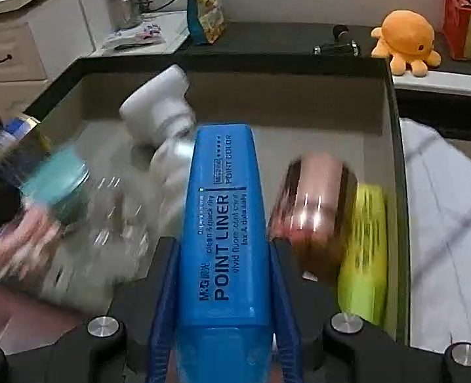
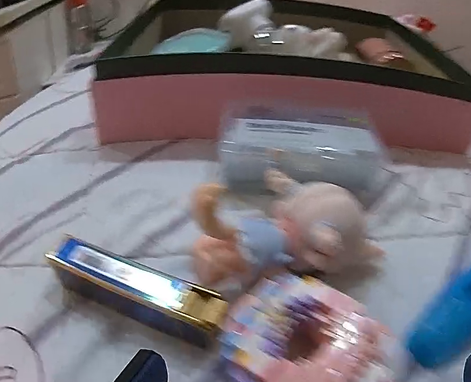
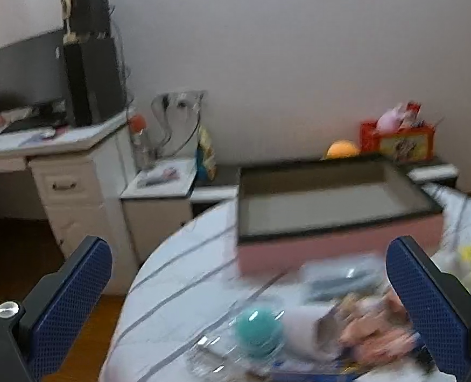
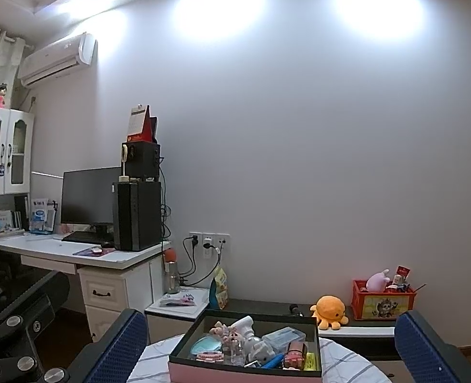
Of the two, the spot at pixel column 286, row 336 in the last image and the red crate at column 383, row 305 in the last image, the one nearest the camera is the spot at pixel column 286, row 336 in the last image.
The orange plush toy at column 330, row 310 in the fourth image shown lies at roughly 128.1 centimeters from the camera.
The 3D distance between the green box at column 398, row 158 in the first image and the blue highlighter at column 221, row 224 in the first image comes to 13.6 centimeters.
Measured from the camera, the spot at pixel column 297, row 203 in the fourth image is 161.3 centimeters away.
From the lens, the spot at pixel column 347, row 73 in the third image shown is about 143.7 centimeters away.
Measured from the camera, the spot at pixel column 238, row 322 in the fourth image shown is 62.2 centimeters away.
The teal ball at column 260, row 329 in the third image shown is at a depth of 29.7 centimeters.
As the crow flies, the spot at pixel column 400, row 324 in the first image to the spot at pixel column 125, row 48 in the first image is 118.0 centimeters.
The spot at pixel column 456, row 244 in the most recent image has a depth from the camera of 138.3 centimeters.
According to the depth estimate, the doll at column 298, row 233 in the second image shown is 14.0 centimeters from the camera.
